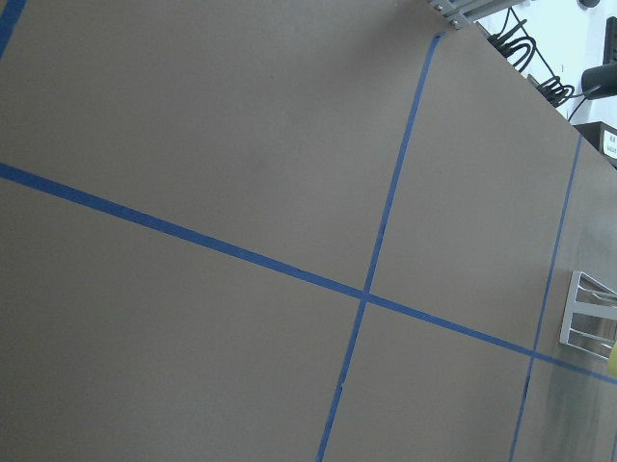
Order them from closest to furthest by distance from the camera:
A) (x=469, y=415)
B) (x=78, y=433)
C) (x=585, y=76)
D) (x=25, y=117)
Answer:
(x=25, y=117), (x=78, y=433), (x=469, y=415), (x=585, y=76)

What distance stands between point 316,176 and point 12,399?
1.067 ft

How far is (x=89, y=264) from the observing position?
1.157 ft

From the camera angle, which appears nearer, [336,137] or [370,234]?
[336,137]

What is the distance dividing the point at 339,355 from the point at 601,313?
515 mm

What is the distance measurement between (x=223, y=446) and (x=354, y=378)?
164mm

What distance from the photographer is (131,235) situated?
1.214ft

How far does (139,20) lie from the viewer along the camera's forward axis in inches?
14.45

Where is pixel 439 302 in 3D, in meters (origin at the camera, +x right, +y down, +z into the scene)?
(0.172, 0.092, 0.594)

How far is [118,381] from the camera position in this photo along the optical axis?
0.368 meters

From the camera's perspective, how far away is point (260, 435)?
1.463 feet

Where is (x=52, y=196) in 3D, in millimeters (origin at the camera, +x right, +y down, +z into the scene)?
(-193, -28, 337)

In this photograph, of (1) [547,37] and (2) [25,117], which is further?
(1) [547,37]

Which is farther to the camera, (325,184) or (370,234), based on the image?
(370,234)

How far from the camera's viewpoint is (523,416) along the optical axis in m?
0.722

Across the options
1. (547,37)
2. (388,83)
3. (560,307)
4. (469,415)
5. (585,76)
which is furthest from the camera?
(585,76)

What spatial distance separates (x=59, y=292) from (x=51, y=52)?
180 mm

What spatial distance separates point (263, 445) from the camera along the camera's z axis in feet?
1.469

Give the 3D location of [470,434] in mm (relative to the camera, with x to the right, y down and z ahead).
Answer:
(233, 290, 644)

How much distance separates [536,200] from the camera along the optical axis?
72.1 centimetres

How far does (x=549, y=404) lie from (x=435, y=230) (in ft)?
1.423

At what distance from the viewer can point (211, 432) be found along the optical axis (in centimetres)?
41.6

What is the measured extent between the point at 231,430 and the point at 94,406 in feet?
0.426
